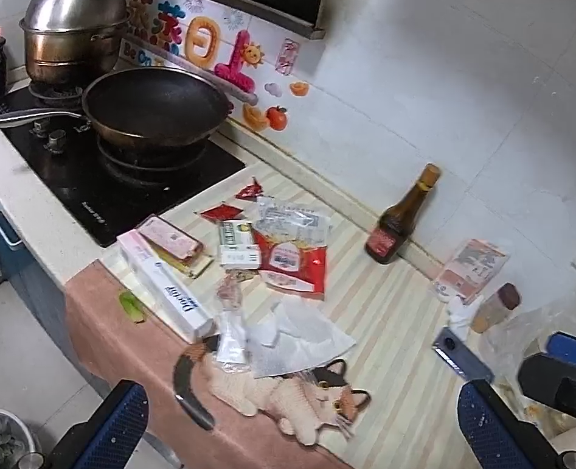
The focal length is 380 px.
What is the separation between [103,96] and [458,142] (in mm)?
720

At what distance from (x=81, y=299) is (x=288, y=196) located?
1.613 ft

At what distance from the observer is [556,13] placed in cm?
41.2

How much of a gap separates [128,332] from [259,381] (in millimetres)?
208

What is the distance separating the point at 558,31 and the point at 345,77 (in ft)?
1.39

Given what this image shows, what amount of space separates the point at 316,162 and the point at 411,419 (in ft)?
1.88

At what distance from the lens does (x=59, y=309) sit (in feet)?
2.23

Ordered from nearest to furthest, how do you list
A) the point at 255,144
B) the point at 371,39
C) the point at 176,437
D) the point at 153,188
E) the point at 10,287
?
the point at 176,437 < the point at 371,39 < the point at 153,188 < the point at 255,144 < the point at 10,287

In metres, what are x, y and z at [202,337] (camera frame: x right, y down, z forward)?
(-0.130, 0.152, 0.533)

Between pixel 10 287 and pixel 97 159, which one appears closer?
pixel 97 159

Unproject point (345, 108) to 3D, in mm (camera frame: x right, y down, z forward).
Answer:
(116, -263, 735)

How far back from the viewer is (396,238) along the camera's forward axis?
28.42 inches

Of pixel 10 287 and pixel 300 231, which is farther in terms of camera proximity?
pixel 10 287

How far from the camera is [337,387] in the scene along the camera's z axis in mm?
540

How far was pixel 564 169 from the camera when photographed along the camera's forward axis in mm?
530

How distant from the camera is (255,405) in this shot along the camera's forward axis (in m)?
0.49

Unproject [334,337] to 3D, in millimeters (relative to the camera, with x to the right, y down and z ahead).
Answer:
(77, 172, 605)

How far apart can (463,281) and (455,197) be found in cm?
17.5

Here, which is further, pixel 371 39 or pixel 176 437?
pixel 371 39

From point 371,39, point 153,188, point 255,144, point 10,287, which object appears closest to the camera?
point 371,39

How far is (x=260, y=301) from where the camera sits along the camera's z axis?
61.4cm

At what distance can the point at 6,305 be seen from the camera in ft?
3.73

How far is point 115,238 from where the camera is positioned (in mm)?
605
